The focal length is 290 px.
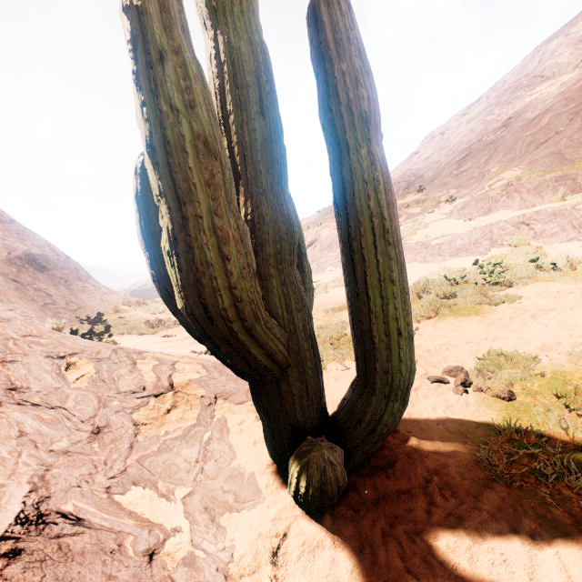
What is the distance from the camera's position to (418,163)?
3116 cm

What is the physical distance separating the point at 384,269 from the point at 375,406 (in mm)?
834

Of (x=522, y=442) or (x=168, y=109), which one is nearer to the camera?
(x=168, y=109)

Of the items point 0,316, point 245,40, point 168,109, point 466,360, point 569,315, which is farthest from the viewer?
point 569,315

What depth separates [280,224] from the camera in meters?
1.81

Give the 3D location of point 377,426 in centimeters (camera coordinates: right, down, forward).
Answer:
(54, 84, 181)

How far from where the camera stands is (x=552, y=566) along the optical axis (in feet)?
3.96

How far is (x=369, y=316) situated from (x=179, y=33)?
1.67 meters

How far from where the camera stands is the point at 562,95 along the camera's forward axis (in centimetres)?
1659

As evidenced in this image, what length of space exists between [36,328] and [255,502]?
2.71 meters

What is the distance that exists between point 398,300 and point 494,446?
125 cm

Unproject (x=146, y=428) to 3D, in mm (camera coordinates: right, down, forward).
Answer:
(-1073, 1025, 2166)

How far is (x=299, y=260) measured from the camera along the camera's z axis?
251 cm

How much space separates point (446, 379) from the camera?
305cm

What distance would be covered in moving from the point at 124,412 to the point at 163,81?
85.7 inches

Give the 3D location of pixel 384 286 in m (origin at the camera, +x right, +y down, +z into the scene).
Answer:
(0.55, -0.02, 1.73)

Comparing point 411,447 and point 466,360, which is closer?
point 411,447

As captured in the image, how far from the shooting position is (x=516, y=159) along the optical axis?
16219 millimetres

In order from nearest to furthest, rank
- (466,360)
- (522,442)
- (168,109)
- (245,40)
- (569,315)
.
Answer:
(168,109) → (245,40) → (522,442) → (466,360) → (569,315)

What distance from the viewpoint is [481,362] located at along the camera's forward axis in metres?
3.37

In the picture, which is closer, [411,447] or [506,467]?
[506,467]

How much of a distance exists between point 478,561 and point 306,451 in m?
0.87

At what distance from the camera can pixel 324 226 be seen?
88.2 ft
